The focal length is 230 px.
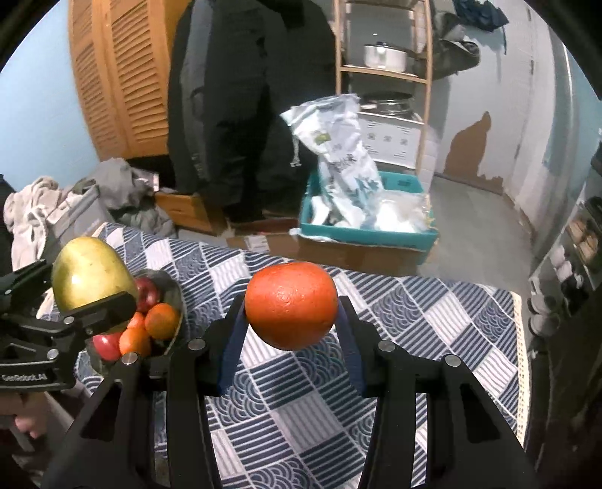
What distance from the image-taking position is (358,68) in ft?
1.769

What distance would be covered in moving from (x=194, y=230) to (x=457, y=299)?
1077mm

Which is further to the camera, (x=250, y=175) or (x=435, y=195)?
(x=435, y=195)

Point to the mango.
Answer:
(89, 275)

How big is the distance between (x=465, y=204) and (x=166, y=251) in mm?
1573

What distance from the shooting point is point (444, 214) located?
1106mm

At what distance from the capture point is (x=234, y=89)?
480mm

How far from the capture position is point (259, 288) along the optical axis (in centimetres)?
10.4

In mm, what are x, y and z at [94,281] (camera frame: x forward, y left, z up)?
(101, 118, -23)

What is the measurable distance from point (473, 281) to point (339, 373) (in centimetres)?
88.2

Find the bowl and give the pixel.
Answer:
(174, 301)

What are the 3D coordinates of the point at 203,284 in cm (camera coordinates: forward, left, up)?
(41.5, 16.6, -7.7)

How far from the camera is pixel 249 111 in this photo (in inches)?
20.43

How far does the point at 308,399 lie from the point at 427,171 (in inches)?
43.52

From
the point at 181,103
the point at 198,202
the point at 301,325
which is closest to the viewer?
the point at 301,325

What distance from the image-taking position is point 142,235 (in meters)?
0.511

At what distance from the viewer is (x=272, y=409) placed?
264 millimetres

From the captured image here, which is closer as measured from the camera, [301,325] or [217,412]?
[301,325]

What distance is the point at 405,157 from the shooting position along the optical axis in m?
0.654
